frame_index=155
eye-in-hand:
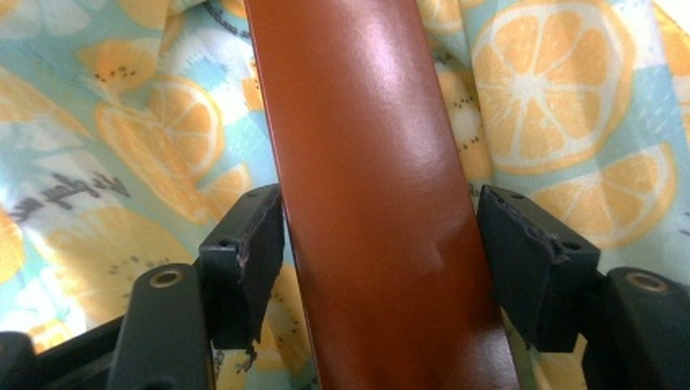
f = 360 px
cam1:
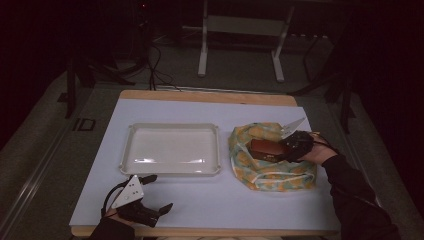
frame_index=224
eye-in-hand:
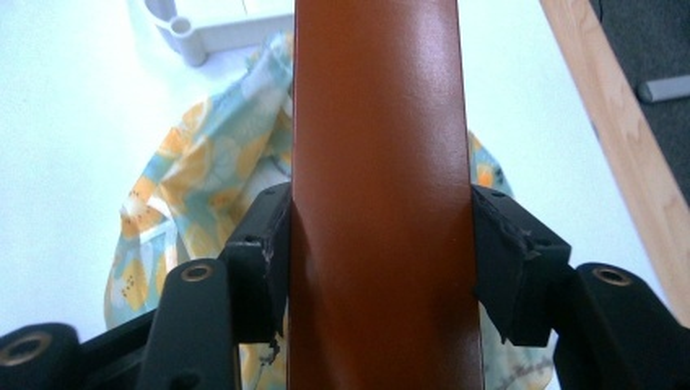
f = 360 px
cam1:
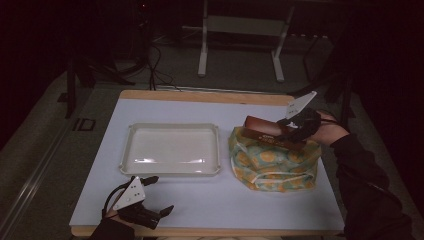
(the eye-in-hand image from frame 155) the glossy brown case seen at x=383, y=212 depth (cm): 9.0
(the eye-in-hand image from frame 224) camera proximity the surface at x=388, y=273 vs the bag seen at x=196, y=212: surface at x=388, y=273
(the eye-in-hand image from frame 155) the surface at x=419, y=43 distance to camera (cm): 9.6
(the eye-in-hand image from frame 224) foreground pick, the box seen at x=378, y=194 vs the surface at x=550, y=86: box seen at x=378, y=194
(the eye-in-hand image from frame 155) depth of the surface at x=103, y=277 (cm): 7.0
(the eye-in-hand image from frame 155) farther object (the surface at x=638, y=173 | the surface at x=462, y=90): surface at x=462, y=90
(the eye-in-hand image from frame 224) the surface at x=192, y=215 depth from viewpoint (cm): 18.7
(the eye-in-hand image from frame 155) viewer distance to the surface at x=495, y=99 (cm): 10.7
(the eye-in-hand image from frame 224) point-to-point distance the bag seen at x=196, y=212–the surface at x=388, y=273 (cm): 14.3
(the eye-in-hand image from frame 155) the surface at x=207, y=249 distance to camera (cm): 6.7
